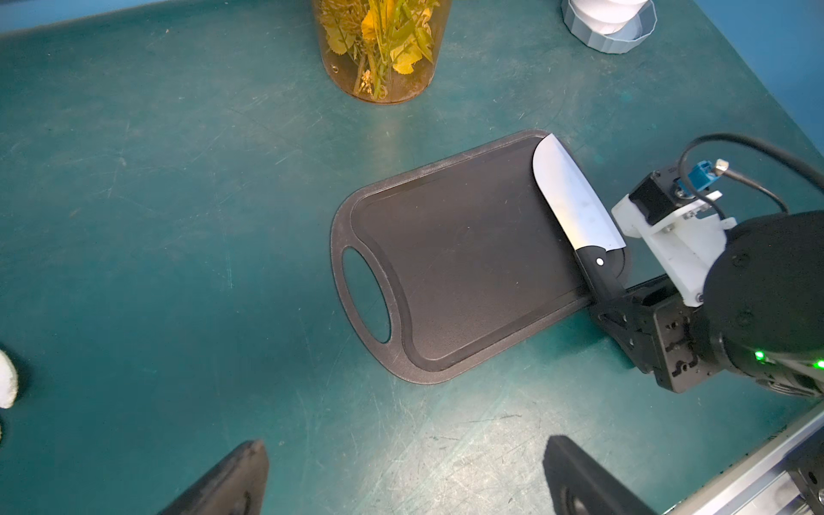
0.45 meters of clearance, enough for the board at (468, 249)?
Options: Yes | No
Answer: Yes
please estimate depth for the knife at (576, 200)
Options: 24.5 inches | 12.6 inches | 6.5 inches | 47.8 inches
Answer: 12.6 inches
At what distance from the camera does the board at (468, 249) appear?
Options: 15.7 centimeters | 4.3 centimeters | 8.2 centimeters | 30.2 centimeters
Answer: 30.2 centimeters
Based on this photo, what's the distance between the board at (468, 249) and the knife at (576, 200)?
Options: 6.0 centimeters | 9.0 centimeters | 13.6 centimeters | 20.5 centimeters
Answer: 13.6 centimeters
